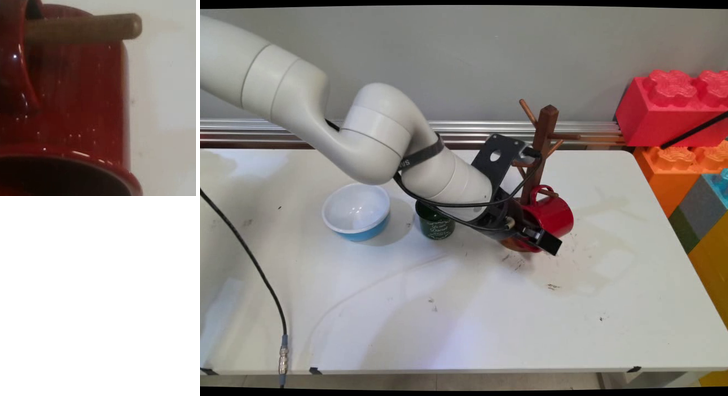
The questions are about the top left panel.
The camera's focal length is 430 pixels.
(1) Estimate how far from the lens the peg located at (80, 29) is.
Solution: 15.7 cm
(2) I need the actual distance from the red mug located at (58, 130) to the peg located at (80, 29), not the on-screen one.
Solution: 4.1 cm
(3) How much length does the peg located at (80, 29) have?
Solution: 4.2 cm
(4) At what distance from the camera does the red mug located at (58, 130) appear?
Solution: 17.7 cm
